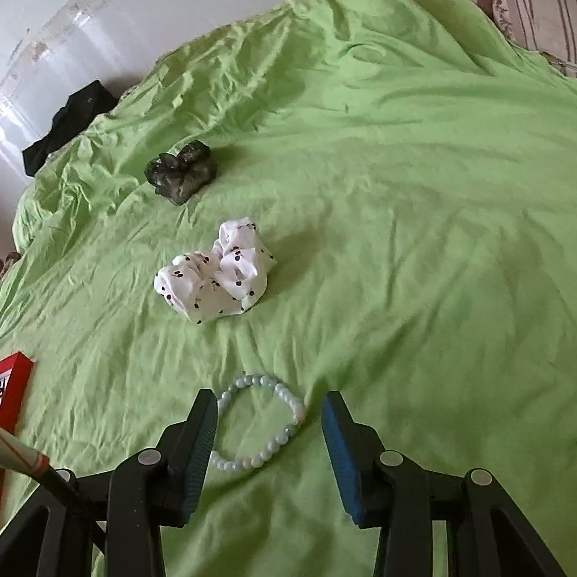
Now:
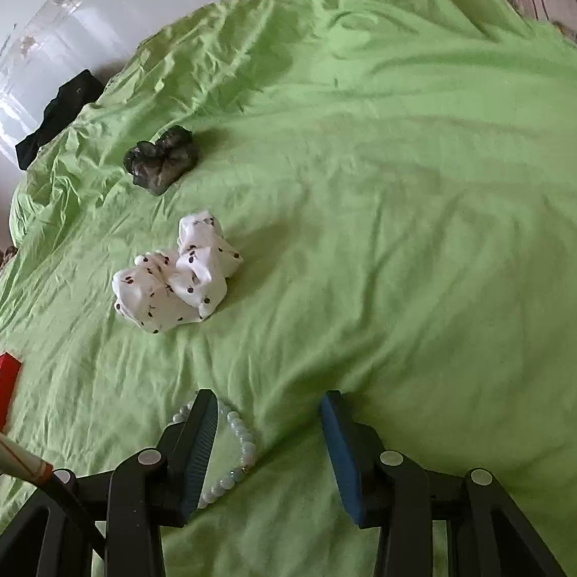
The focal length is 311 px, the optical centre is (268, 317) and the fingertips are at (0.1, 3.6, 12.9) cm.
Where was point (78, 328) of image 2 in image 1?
[104, 324]
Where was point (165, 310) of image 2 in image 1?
[209, 302]
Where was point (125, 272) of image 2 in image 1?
[172, 268]
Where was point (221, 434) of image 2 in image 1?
[268, 403]
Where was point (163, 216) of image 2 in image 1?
[189, 224]
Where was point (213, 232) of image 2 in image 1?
[255, 235]
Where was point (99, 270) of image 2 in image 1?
[123, 272]
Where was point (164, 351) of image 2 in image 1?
[205, 340]
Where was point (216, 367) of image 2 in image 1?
[262, 349]
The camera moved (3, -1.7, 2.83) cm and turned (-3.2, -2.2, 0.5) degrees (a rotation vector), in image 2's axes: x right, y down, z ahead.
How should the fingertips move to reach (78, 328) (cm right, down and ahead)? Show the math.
In image 1: (104, 324)
Lens distortion: too large to triangulate
Depth: about 26.0 cm
Right of the camera: about -18.4 cm
Down from the camera: about 1.1 cm
Offset = (right, down, depth) - fingertips = (-18.4, 1.1, 26.0) - (0.1, 3.6, 12.9) = (-18.5, -2.5, 13.1) cm
Between the fingers? no
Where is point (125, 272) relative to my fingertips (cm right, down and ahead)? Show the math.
In image 1: (172, 268)
Lens distortion: too large to triangulate
Depth: about 17.8 cm
Right of the camera: about -8.9 cm
Down from the camera: about -2.8 cm
Offset = (right, down, depth) - fingertips = (-8.9, -2.8, 17.8) - (0.1, 3.6, 12.9) = (-9.0, -6.4, 4.9) cm
Between the fingers? no
